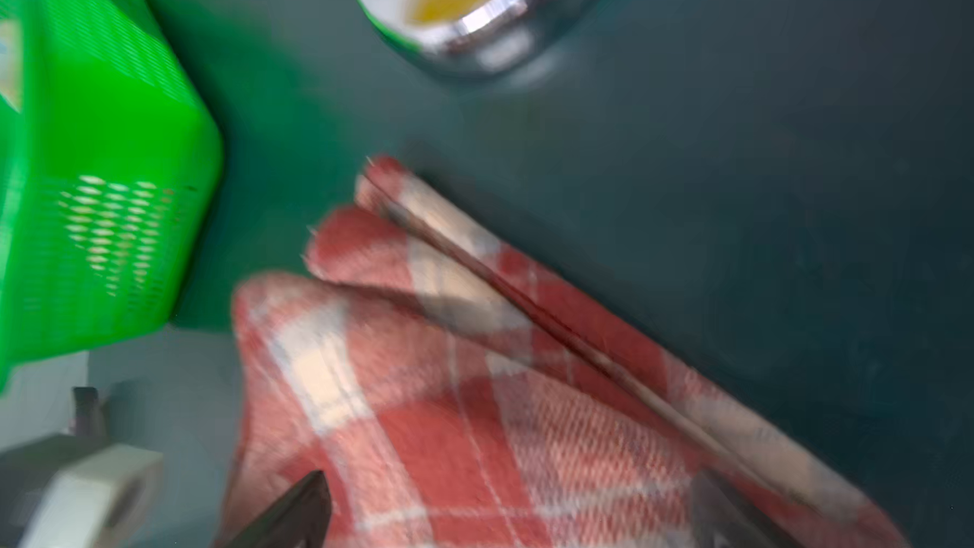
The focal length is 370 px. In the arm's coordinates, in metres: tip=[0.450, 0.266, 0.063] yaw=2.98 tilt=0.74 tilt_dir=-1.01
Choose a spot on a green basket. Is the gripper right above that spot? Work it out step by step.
Green basket: at (84, 219)
Spot straight below the gripper: (527, 473)
Gap right in the picture ≈ -0.289 m
Gap up in the picture ≈ 0.098 m
Picture right, in the arm's axes = (cos(yaw), sin(yaw)) = (cos(2.98), sin(2.98)) = (-0.987, 0.161)
Picture up, in the arm's axes = (-sin(yaw), cos(yaw)) = (-0.161, -0.987)
Move = gap right × picture right + gap up × picture up = -0.289 × (-0.987, 0.161) + 0.098 × (-0.161, -0.987) = (0.269, -0.143) m
Target = tip + move = (0.450, 0.266) + (0.269, -0.143) = (0.719, 0.123) m
Length of the move = √(0.269² + (-0.143)²) = 0.305 m
Lined up (within 0.02 m)? 0.305 ≥ 0.02, so no
